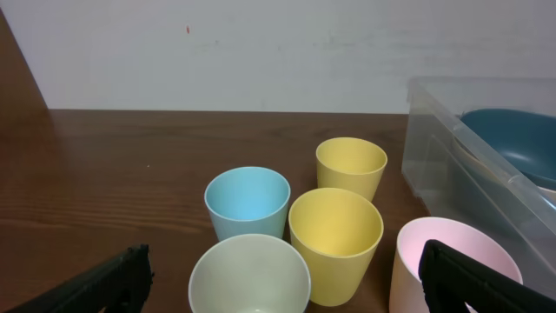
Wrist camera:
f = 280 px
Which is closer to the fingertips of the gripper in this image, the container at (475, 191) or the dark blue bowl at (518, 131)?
The container.
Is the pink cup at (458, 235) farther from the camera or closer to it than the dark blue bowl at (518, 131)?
Closer.
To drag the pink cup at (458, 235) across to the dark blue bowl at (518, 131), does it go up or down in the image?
Up.
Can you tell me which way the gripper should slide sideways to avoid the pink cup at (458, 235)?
Left.
